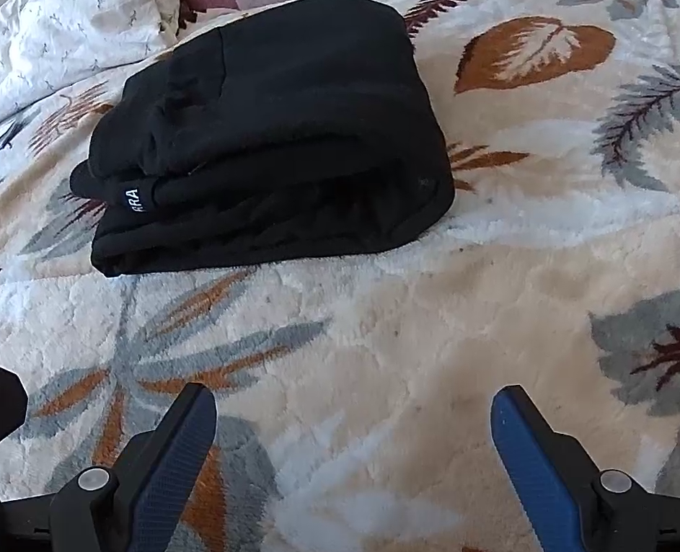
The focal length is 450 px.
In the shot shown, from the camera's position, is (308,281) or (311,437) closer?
(311,437)

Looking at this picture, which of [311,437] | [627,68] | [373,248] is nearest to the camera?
[311,437]

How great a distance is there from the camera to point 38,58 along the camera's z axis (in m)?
0.47

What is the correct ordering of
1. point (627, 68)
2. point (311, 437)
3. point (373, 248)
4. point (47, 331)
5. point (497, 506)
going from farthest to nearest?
point (627, 68), point (47, 331), point (373, 248), point (311, 437), point (497, 506)

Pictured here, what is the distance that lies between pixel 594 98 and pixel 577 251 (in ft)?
0.47

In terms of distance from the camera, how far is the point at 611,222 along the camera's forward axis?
172 millimetres

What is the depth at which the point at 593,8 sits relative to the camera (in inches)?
12.95

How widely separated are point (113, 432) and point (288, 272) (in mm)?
105

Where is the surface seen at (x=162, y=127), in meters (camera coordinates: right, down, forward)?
(-0.087, -0.072, 0.196)

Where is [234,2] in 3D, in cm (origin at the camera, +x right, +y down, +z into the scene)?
(-15.3, -38.9, 53.5)

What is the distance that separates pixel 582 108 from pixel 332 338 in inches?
8.30

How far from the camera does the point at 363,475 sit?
0.13 m

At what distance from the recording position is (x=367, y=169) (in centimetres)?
16.7

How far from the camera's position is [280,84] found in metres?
0.19

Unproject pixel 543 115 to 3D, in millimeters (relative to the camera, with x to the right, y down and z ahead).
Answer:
(122, -97, 235)

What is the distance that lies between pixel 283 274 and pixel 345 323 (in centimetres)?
4.0

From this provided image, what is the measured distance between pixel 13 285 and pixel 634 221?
369 mm

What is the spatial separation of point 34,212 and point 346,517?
1.111 ft

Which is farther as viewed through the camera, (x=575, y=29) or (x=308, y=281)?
(x=575, y=29)

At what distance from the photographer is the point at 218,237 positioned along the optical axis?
202mm

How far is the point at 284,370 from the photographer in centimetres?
16.4

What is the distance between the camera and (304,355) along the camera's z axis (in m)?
0.17

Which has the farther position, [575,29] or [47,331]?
[575,29]
